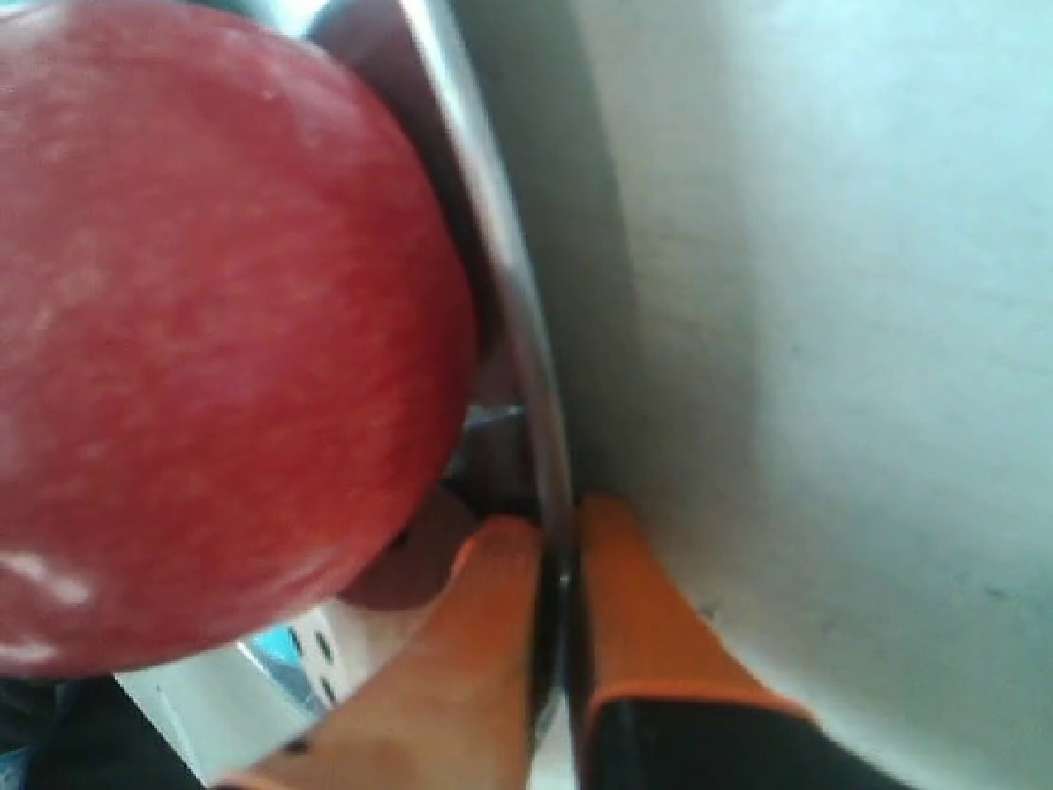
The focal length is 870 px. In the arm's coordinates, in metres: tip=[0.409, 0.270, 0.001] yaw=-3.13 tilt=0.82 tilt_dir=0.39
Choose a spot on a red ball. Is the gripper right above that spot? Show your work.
Red ball: pixel (214, 333)
Going straight down, the gripper lands at: (620, 510)
Error right in the picture ~ -0.018 m
Error up in the picture ~ 0.045 m
Picture right, in the arm's axes = (cos(yaw), sin(yaw)) = (cos(-3.13), sin(-3.13)) = (-1.000, -0.012)
Picture up, in the arm's axes = (-sin(yaw), cos(yaw)) = (0.012, -1.000)
Move = error right * picture right + error up * picture up = -0.018 * (-1.000, -0.012) + 0.045 * (0.012, -1.000) = (0.019, -0.045) m
Goal = tip + move = (0.409, 0.270) + (0.019, -0.045) = (0.428, 0.225) m
Length of the move = sqrt(0.019**2 + (-0.045)**2) = 0.049 m
Lined up (within 0.02 m)? 0.049 >= 0.02, so no
